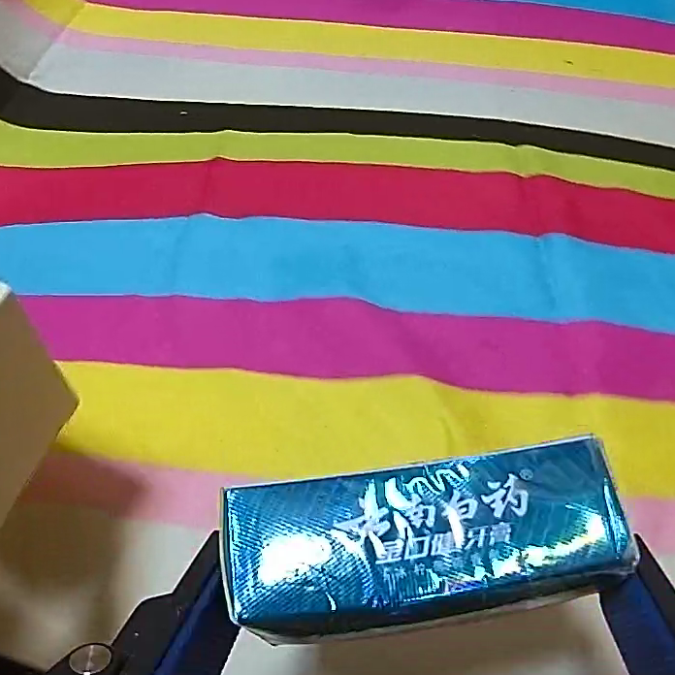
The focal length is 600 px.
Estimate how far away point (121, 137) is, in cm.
35.4
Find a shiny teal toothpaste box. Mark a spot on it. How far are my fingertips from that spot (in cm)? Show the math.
Where the fingertips would meet: pixel (427, 545), depth ≈ 12.9 cm
Shiny teal toothpaste box: pixel (425, 536), depth ≈ 9.0 cm
Ahead = object depth - fingertip depth = 9.0 - 12.9 = -3.9 cm
Right of the fingertips ≈ -0.1 cm
Down from the fingertips ≈ -1.3 cm
Distance = sqrt(ahead^2 + right^2 + down^2) = sqrt((-3.9)^2 + (-0.1)^2 + (-1.3)^2) = 4.1 cm
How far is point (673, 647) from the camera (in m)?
0.075
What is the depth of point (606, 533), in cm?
9.5
